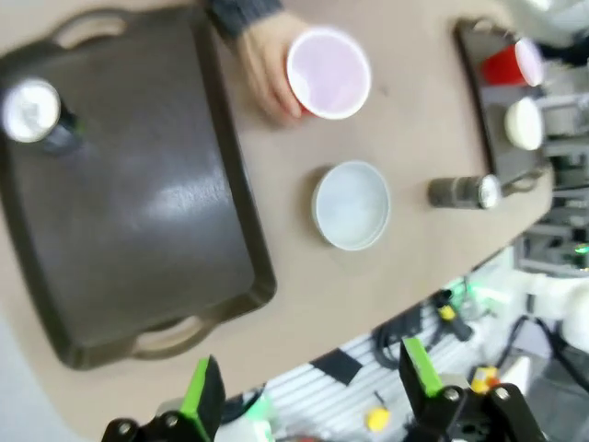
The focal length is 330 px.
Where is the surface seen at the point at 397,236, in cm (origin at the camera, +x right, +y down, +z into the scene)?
(17.0, 1.2, 49.9)

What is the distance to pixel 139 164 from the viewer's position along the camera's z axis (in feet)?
1.139

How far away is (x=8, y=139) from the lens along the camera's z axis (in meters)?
0.269

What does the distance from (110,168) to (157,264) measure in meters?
0.124

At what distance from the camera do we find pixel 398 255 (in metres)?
0.504

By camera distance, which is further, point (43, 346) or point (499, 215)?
point (499, 215)

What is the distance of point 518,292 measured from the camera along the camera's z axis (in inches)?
32.13

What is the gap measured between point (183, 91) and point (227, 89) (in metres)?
0.056

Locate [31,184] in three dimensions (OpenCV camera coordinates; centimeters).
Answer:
(-28.3, -4.8, 29.1)

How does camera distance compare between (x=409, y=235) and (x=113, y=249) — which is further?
(x=409, y=235)

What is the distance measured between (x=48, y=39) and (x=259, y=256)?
37.6cm

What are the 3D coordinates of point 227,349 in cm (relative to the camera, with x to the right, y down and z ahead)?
(-8.0, 16.2, 42.3)

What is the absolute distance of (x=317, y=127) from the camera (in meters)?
0.438

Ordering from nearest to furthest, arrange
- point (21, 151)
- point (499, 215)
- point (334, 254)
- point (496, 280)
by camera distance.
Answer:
1. point (21, 151)
2. point (334, 254)
3. point (499, 215)
4. point (496, 280)

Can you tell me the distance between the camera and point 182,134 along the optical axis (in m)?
0.365

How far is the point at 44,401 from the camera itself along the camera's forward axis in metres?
0.310

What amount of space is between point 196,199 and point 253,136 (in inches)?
4.18

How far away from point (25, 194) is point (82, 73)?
0.494 ft

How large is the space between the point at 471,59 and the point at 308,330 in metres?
0.573

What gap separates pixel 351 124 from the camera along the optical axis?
45.5 cm

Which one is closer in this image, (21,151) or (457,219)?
(21,151)

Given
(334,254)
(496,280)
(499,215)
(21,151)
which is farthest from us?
(496,280)

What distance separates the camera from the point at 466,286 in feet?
2.756
